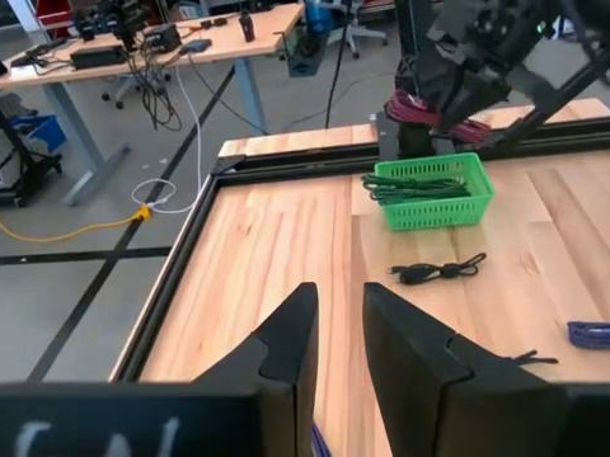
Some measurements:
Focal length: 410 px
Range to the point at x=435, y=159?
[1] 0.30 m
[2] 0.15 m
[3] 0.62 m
3
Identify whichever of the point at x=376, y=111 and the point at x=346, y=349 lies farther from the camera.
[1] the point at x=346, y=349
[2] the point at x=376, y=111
2
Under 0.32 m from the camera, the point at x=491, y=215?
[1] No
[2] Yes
1
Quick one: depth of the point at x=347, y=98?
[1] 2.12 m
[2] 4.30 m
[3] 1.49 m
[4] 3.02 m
4
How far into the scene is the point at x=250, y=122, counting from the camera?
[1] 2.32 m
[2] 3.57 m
1
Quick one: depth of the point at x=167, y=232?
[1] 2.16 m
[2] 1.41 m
1
